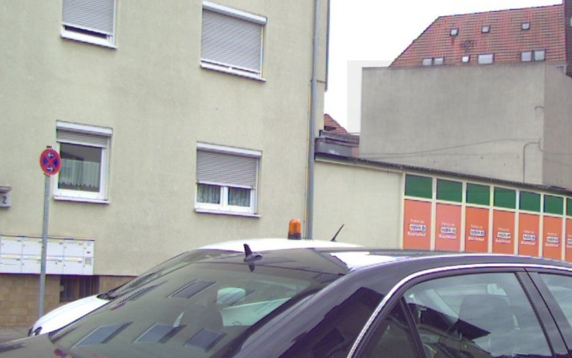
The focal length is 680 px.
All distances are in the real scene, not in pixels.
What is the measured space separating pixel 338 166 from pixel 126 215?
220 inches

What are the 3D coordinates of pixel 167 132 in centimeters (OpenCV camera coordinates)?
(-242, -90, 1377)

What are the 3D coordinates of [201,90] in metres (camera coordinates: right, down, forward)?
(-1.79, -1.79, 14.35)

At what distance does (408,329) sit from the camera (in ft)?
11.3

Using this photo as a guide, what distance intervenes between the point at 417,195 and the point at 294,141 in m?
4.15

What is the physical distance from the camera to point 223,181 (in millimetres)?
14687

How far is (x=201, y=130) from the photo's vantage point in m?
14.2

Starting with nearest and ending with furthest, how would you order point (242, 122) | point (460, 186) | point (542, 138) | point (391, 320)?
1. point (391, 320)
2. point (242, 122)
3. point (460, 186)
4. point (542, 138)

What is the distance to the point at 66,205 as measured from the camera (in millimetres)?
12442

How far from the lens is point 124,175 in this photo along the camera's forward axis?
13.2 meters

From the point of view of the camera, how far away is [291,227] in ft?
50.8

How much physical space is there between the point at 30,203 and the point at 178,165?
311 cm

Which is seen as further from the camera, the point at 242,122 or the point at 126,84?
the point at 242,122

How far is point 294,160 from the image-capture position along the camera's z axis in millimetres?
15591

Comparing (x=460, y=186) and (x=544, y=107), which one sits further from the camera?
(x=544, y=107)

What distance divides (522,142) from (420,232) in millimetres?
41750

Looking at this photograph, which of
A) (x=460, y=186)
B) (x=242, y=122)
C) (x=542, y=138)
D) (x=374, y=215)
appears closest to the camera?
(x=242, y=122)

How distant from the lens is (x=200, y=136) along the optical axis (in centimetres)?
1422

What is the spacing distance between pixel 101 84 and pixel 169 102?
1461mm

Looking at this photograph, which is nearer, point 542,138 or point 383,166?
point 383,166

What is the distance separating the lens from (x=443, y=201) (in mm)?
18496

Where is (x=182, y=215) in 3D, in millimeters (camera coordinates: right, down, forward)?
(-2149, 724, 13849)

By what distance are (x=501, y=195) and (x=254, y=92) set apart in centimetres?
868
